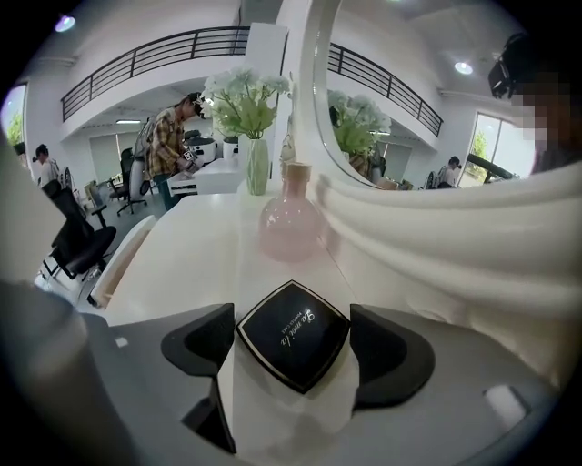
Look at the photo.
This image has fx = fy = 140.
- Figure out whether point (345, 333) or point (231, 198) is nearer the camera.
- point (345, 333)
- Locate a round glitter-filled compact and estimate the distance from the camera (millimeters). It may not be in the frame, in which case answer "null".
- null
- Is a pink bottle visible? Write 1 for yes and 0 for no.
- 1
